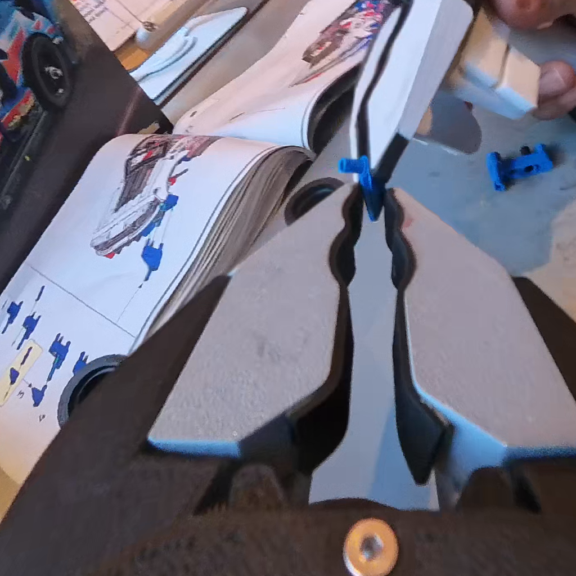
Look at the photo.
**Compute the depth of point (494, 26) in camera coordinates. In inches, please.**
About 5.7 inches

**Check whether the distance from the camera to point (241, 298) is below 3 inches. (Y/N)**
N

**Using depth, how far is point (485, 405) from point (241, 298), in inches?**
About 1.9 inches

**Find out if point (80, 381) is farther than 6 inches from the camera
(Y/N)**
Y

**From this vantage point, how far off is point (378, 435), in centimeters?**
About 18.8 centimeters

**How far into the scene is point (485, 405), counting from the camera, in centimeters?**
About 6.7 centimeters

